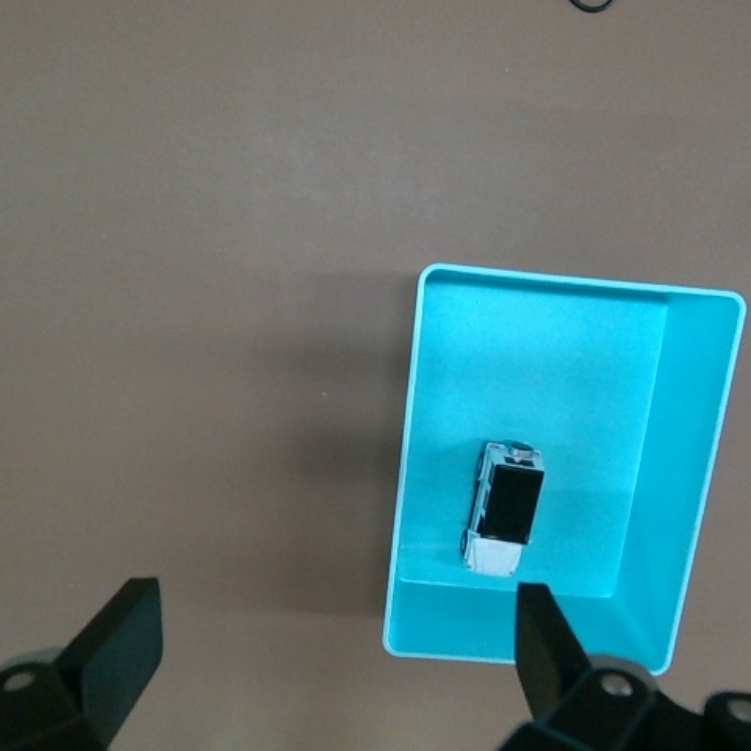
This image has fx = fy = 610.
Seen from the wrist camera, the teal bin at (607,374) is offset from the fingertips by 22 cm to the right.
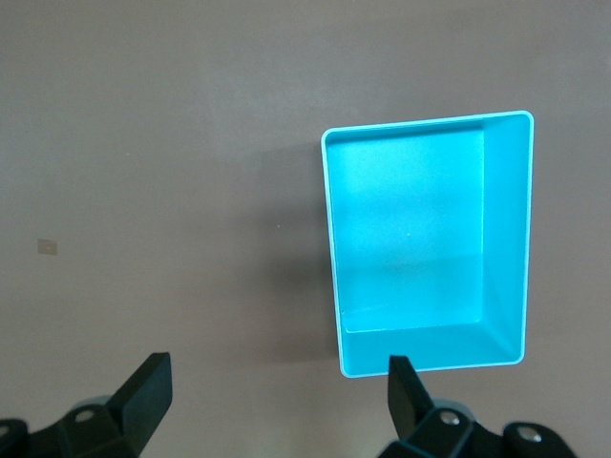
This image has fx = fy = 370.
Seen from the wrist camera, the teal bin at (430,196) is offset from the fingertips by 19 cm to the right.
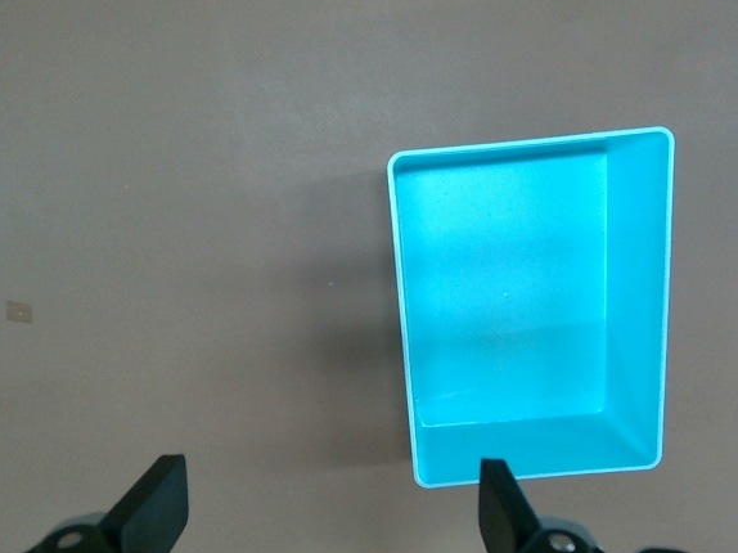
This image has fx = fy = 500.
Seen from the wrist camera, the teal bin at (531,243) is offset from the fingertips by 19 cm to the right.
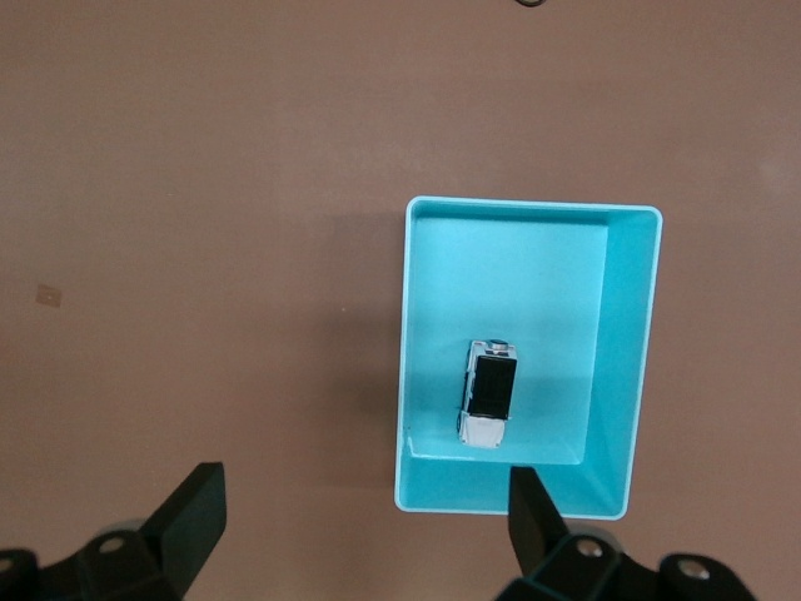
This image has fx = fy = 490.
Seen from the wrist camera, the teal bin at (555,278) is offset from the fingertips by 19 cm to the right.
